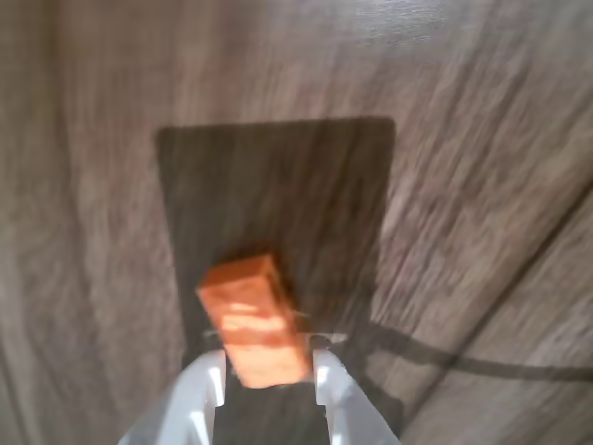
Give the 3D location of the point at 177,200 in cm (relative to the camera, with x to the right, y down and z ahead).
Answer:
(-2.5, -1.1, 8.5)

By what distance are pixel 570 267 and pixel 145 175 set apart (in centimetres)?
10.5

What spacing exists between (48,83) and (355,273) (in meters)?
0.090

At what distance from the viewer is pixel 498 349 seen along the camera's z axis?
8.6cm

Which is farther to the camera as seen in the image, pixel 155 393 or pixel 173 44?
pixel 155 393

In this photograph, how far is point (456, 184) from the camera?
0.071 meters

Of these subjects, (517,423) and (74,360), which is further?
(74,360)

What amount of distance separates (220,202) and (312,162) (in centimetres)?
2.6

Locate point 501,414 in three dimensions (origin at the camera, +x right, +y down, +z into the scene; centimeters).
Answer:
(6.9, 5.1, 9.5)

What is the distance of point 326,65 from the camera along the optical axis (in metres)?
0.066

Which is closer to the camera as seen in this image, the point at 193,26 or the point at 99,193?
the point at 193,26

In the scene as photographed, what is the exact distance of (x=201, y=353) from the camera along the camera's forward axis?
0.107 meters

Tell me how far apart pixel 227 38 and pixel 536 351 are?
108mm

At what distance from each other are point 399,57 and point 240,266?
2.30 inches

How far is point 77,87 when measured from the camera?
0.077 meters

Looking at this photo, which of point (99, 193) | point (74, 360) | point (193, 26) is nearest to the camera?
point (193, 26)

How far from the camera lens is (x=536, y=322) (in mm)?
81

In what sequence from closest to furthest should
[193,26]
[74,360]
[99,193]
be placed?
1. [193,26]
2. [99,193]
3. [74,360]

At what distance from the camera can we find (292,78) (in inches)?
2.70

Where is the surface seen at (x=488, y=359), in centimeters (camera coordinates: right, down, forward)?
(5.9, 3.2, 8.8)

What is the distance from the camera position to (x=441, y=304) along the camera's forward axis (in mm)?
84

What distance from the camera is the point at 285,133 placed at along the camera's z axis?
73 mm

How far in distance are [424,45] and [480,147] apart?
0.023 meters
